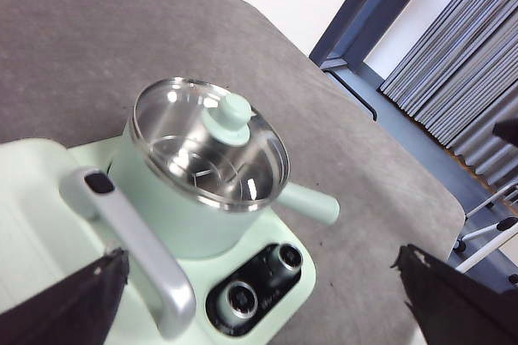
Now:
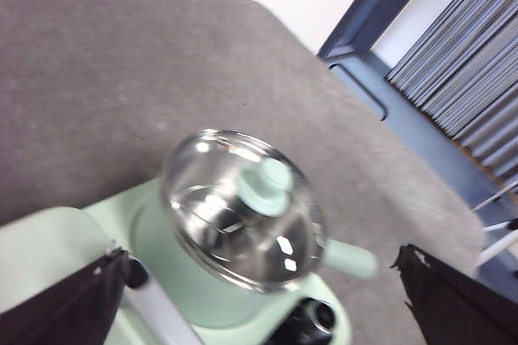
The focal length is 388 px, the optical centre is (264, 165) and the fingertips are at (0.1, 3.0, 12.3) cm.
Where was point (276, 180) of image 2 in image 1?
[238, 109]
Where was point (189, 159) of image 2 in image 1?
[161, 107]
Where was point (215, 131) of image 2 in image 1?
[183, 79]
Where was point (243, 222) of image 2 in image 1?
[213, 167]
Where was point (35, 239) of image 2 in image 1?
[13, 159]
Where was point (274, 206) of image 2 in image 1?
[238, 137]
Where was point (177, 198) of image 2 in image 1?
[151, 143]
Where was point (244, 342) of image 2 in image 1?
[213, 272]
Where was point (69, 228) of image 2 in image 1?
[45, 154]
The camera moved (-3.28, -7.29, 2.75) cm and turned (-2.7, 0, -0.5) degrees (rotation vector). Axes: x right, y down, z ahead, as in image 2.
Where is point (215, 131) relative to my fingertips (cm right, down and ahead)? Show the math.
Same point in image 1: (183, 79)
Lens distortion: small
With the camera's turn undone = (183, 79) rotated by (2.7, 0, 0.5) degrees = (183, 59)
Disparity in y = 59 - 131 = -72 px
Pixels from centre = 59 - 165 = -106 px
Depth = (focal length * move down - pixels from centre * move ahead) / disparity = (388 * (-7.29) - (-106) * 2.75) / (-72) = (-2828.52 - (-291.5)) / (-72) = -2537.02 / (-72) = 35.2 cm
Right of the camera = (x - centre x) * depth / focal length = (215 - 264) * 35.2 / 388 = -4.4 cm
Down from the camera = (y - centre y) * depth / focal length = (131 - 165) * 35.2 / 388 = -3.1 cm
From the fingertips = (right, down, depth) - fingertips = (-4.4, -3.1, 35.2) - (0.1, 3.0, 12.3) = (-4.5, -6.1, 22.9) cm
Between the fingers? no
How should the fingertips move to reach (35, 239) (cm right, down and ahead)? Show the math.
Same point in image 1: (13, 159)
Lens distortion: small
With the camera's turn undone = (13, 159) rotated by (2.7, 0, 0.5) degrees = (13, 138)
Disparity in y = 138 - 239 = -101 px
Pixels from centre = 138 - 165 = -27 px
Depth = (focal length * move down - pixels from centre * move ahead) / disparity = (388 * (-7.29) - (-27) * 2.75) / (-101) = (-2828.52 - (-74.25)) / (-101) = -2754.27 / (-101) = 27.3 cm
Right of the camera = (x - centre x) * depth / focal length = (35 - 264) * 27.3 / 388 = -16.1 cm
Down from the camera = (y - centre y) * depth / focal length = (239 - 165) * 27.3 / 388 = 5.2 cm
From the fingertips = (right, down, depth) - fingertips = (-16.1, 5.2, 27.3) - (0.1, 3.0, 12.3) = (-16.2, 2.2, 15.0) cm
Between the fingers? no
